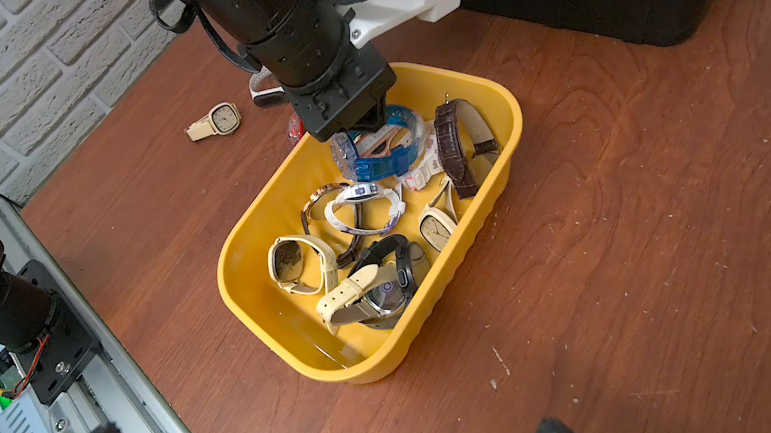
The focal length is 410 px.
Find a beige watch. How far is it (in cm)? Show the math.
Pixel: (222, 121)
Edge pixels: (196, 141), (236, 109)
Size in the image = √((236 − 196)² + (141 − 109)²) = 51 px
Actual size ≈ 6.5 cm
Distance = focal length × actual size ÷ size in the image = 410 × 6.5 ÷ 51 = 52.3 cm
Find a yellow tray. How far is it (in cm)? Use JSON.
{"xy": [356, 342], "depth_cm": 31.8}
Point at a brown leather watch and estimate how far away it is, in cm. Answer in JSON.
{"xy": [458, 110], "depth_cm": 32.1}
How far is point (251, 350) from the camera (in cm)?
35.2
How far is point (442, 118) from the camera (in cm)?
31.5
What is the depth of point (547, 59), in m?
0.390
